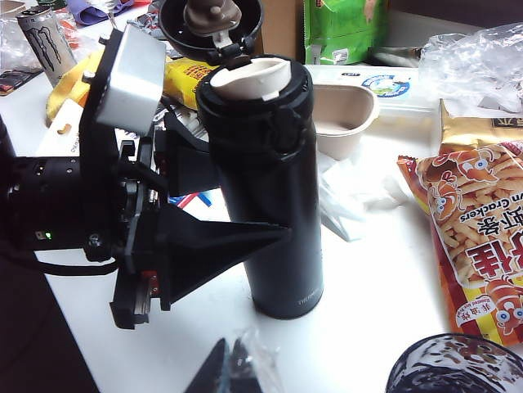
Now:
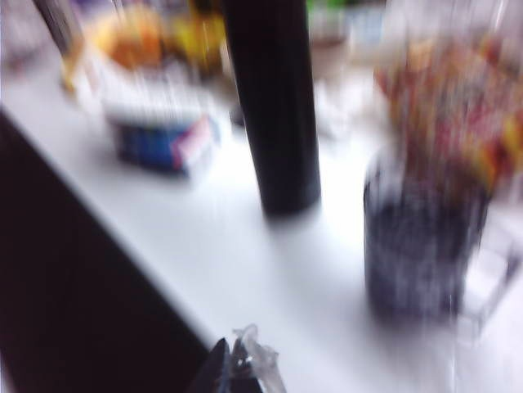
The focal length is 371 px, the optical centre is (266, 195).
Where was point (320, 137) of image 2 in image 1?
[329, 231]
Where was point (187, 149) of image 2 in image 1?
hidden
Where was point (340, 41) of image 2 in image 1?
[360, 106]
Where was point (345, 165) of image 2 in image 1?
[357, 278]
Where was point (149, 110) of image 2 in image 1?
hidden
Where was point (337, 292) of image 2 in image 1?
out of view
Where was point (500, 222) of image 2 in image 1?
out of view
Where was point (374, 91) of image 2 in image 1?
[397, 176]
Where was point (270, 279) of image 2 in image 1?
out of view
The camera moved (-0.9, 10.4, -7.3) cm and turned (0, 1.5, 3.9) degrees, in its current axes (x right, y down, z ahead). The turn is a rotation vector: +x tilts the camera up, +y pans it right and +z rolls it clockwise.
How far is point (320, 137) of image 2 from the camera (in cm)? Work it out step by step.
In image 1: (329, 231)
Lens distortion: small
With the camera's turn undone = (329, 231) rotated by (0, -1.5, -3.9) degrees = (321, 227)
Shift in y = 227 - 137 = 90 px
Pixels from centre = 227 - 195 = 32 px
Depth = (focal length * move down - pixels from centre * move ahead) / shift = (371 * 10.4 - 32 * (-7.3)) / 90 = (3858.4 - (-233.6)) / 90 = 4092 / 90 = 45.5 cm
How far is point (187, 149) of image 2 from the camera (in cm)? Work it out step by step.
In image 1: hidden, so can't triangulate
Depth ~ 45.0 cm
